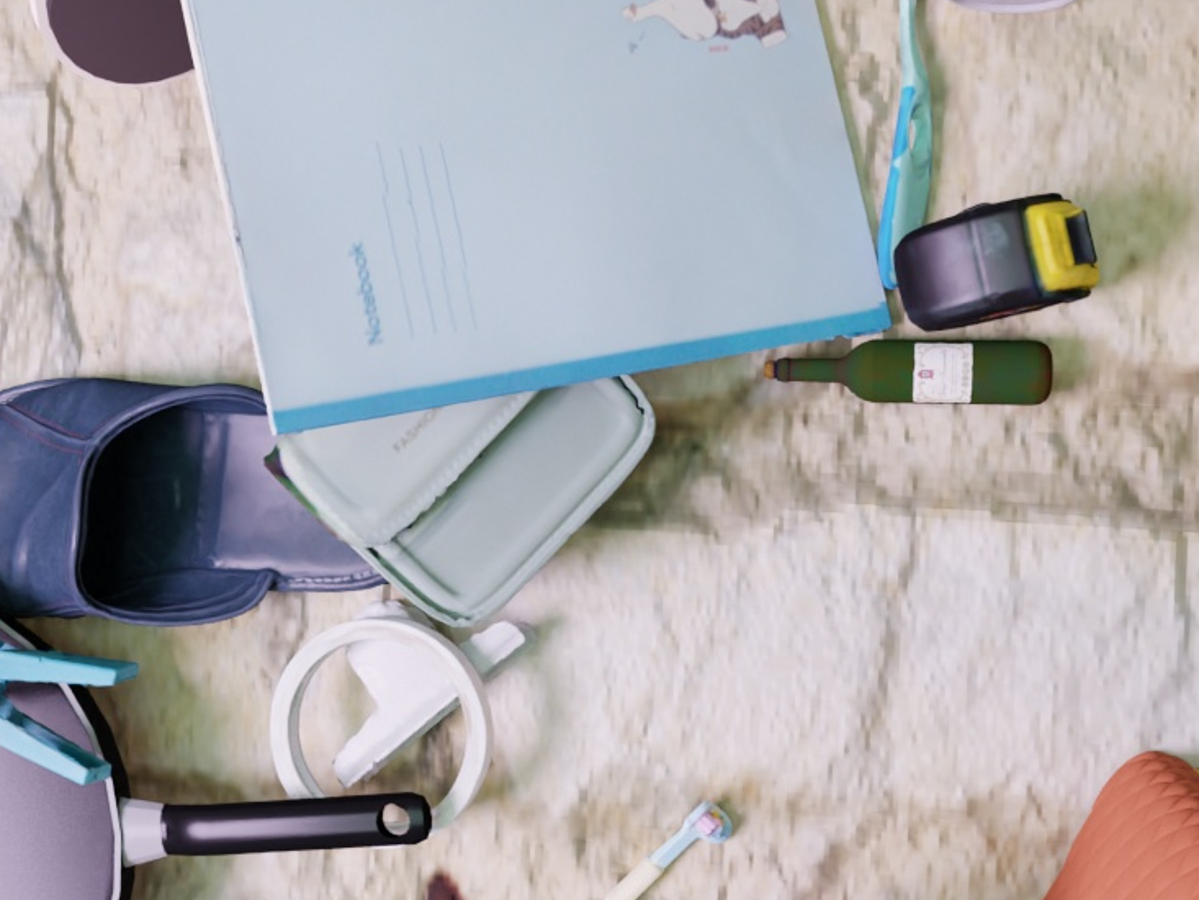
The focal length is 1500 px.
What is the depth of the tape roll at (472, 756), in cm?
61.1
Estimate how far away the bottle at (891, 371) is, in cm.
57.8
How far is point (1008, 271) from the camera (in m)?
0.528
